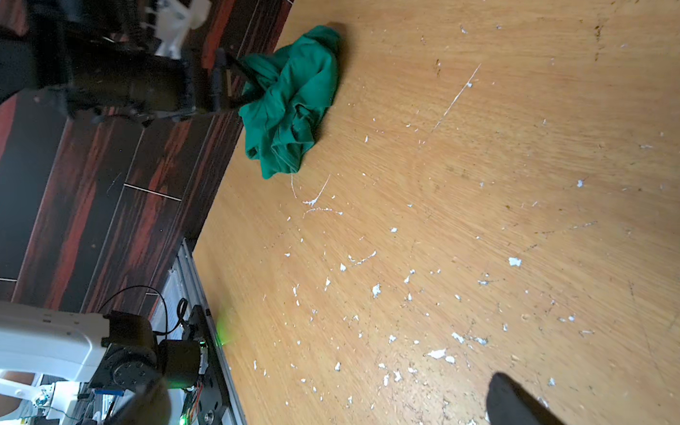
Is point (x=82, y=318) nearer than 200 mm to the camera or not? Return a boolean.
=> false
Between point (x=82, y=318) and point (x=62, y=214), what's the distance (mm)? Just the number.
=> 302
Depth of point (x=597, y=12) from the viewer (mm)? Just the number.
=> 214
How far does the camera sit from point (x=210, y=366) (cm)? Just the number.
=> 46.1
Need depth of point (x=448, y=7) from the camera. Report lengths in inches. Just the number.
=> 12.1
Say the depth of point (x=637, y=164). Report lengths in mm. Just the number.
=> 183
